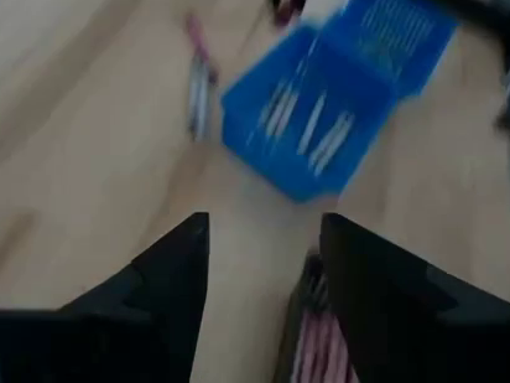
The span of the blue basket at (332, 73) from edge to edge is 11.7 centimeters.
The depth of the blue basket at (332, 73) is 39.8 centimeters.
